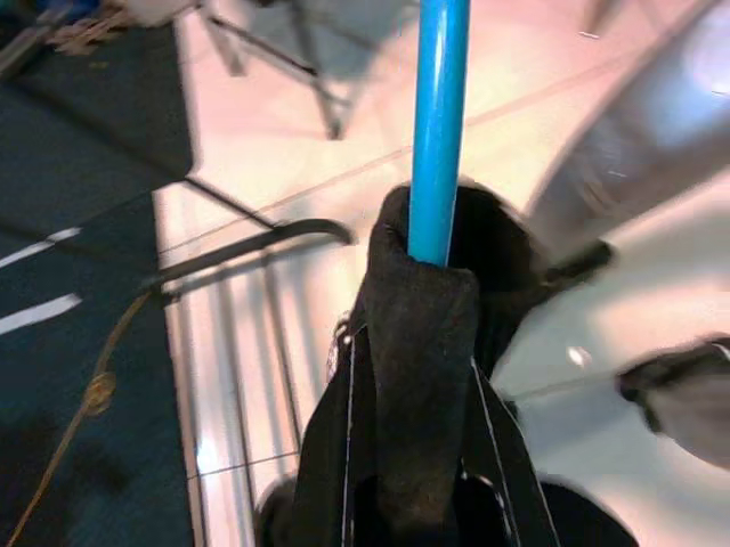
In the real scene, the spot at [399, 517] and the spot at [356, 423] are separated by 0.6 in, point to point.
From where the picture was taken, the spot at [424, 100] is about 2.7 in away.
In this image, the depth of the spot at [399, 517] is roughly 2.7 in.
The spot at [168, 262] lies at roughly 44.8 in from the camera.
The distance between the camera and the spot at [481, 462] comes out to 2.6 in.
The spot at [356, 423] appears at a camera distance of 2.8 in.
